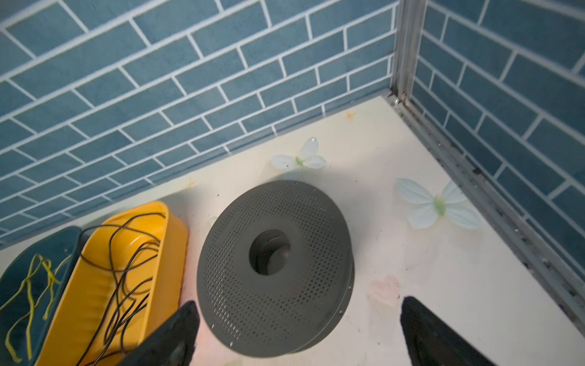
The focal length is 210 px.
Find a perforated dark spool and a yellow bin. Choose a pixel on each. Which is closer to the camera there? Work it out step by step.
Perforated dark spool: at (269, 315), depth: about 21.9 cm
Yellow bin: at (90, 287), depth: about 33.2 cm
Compare the depths: 21.9 < 33.2
Answer: perforated dark spool
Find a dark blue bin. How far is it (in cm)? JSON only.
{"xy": [58, 245], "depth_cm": 40.1}
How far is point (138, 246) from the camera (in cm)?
39.9
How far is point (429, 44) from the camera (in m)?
0.365
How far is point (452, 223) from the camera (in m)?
0.280
